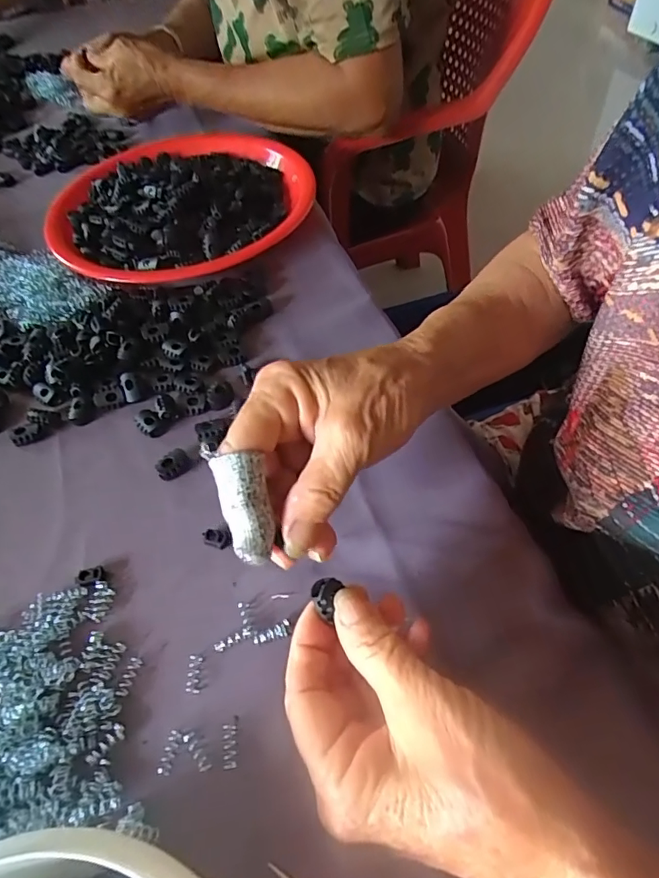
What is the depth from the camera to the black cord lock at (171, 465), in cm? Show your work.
Opposite edges: (159, 477), (190, 457)
Actual size parallel to the image plane ≈ 2.5 cm
Size in the image = √((190 - 159)² + (477 - 457)²) = 37 px
Focal length ≈ 510 px
Depth = focal length · actual size / size in the image = 510 · 2.5 / 37 = 34.5 cm
